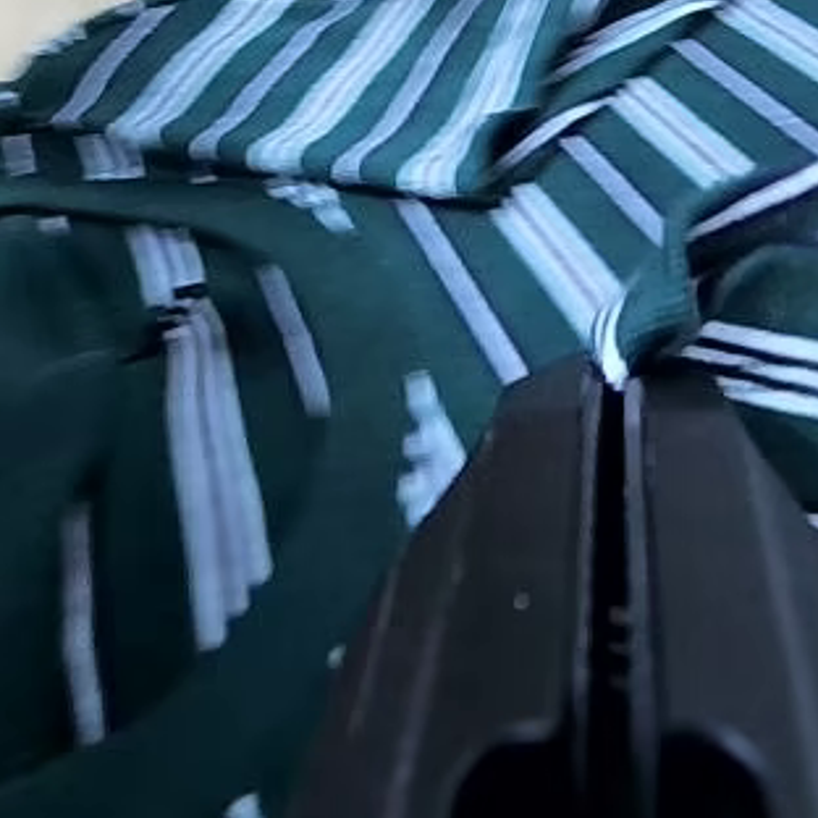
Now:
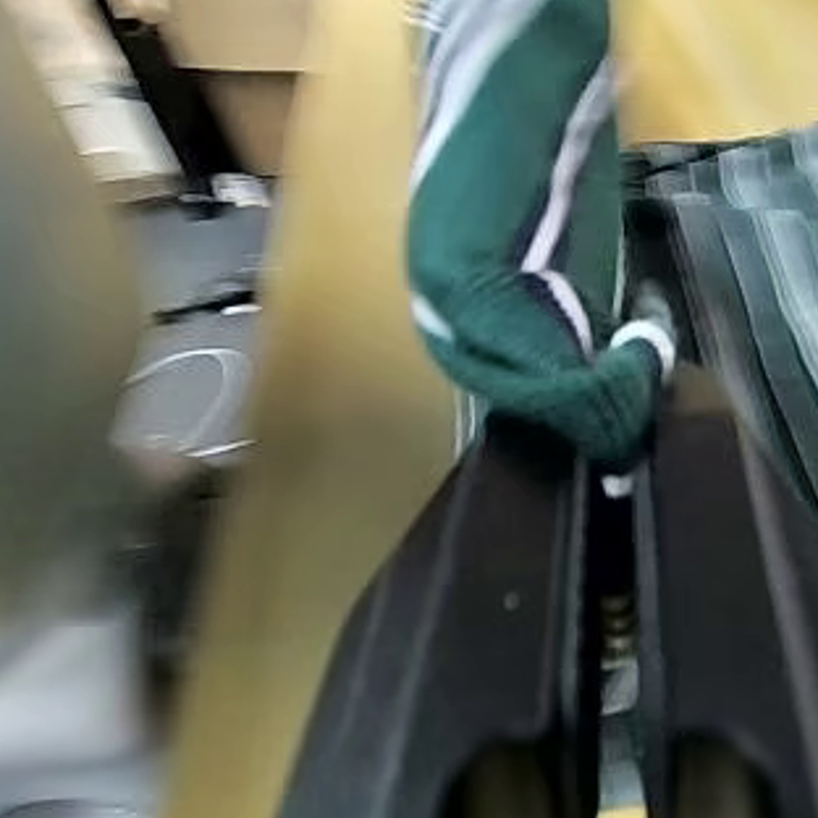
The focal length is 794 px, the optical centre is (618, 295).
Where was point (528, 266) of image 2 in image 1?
moved
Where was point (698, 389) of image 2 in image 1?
on the gripper
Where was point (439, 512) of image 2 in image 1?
on the gripper
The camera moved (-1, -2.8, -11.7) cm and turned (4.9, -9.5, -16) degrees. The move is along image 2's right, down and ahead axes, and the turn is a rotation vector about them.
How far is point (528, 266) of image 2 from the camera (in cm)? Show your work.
Match in image 1: it moved, so can't triangulate
Depth by eye ≈ 8.1 cm
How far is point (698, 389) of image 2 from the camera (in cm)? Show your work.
Match in image 1: it moves with the camera, so can't triangulate
Depth by eye ≈ 7.6 cm
